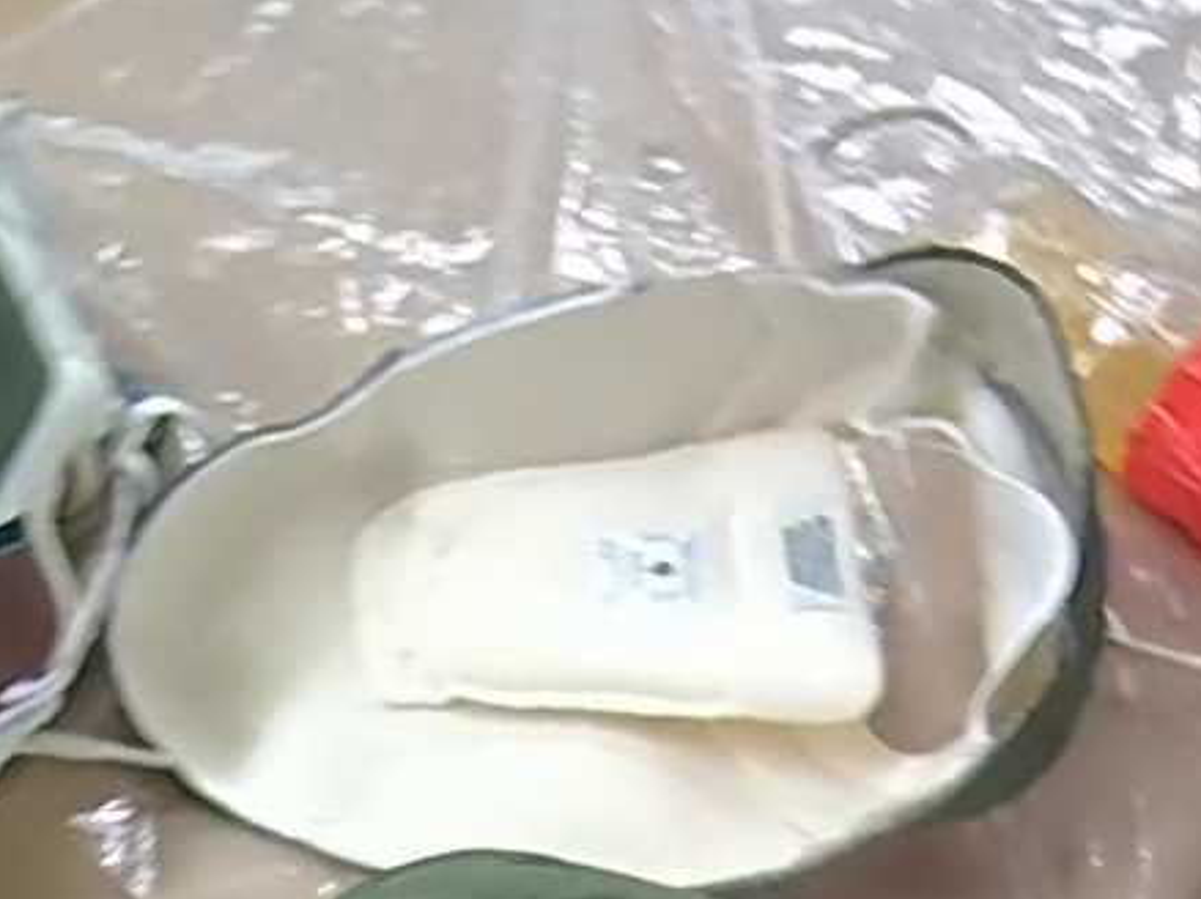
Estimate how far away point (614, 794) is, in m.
0.377
